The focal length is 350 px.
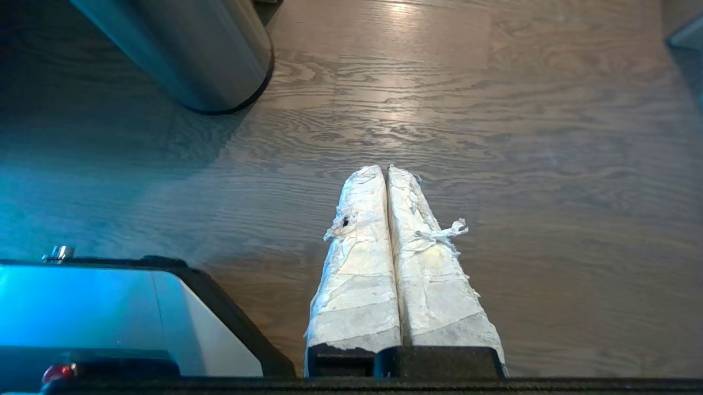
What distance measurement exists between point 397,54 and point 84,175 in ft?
2.190

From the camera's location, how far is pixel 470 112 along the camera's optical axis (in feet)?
2.292

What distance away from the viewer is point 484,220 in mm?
666

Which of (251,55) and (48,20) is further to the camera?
(48,20)

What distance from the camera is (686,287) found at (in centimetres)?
64.8

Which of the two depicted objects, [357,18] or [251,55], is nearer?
[251,55]

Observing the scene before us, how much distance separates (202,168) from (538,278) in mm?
673

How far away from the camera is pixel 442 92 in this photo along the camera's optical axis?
70.6cm

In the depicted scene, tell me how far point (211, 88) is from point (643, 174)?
2.708 feet

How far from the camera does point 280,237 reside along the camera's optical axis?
670 millimetres

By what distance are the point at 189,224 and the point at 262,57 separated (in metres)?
0.347

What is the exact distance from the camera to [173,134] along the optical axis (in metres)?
0.702

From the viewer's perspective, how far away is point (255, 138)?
0.700 metres

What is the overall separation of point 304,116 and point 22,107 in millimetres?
573

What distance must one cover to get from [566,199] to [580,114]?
17.6 centimetres

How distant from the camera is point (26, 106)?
71.0 centimetres

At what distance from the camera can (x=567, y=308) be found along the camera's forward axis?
2.105ft

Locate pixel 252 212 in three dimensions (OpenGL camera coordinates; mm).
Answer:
(-190, -26, -678)

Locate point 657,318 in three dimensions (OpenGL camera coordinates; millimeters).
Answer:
(560, -220, -640)

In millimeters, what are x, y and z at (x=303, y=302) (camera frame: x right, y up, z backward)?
(-89, -190, -651)
